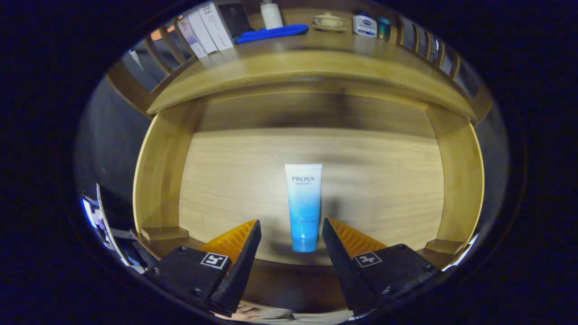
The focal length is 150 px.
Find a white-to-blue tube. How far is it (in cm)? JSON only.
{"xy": [304, 205], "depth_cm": 17.4}
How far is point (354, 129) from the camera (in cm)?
20.4
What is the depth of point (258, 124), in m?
0.228
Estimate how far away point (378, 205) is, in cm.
16.6
